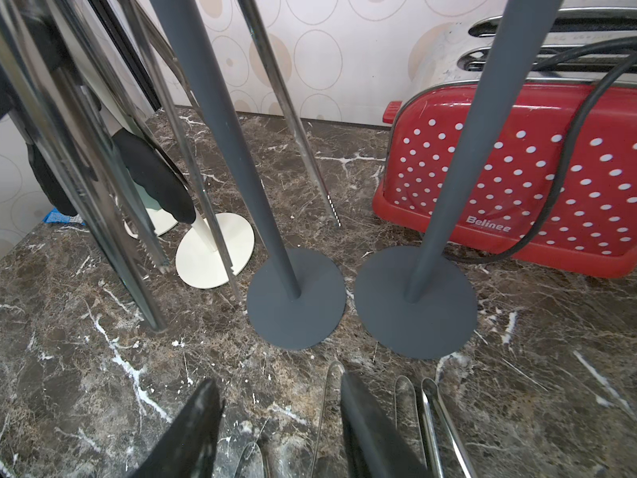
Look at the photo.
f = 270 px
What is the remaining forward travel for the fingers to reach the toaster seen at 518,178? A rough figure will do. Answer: 19 centimeters
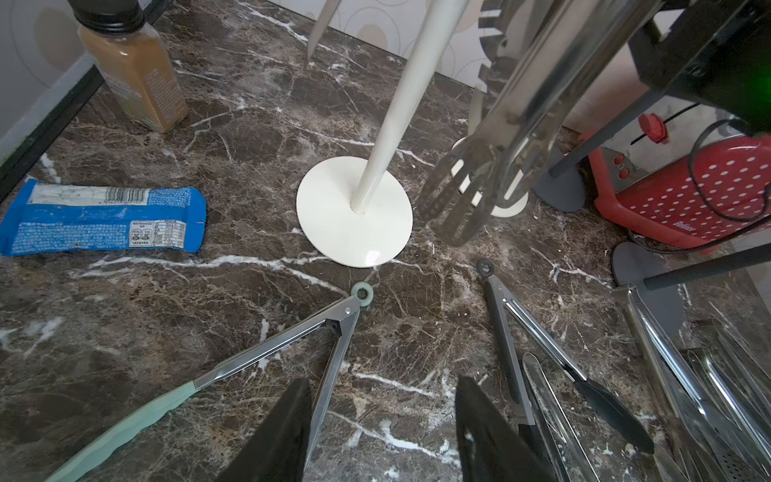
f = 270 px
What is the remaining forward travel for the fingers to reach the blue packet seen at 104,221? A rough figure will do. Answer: 15 centimeters
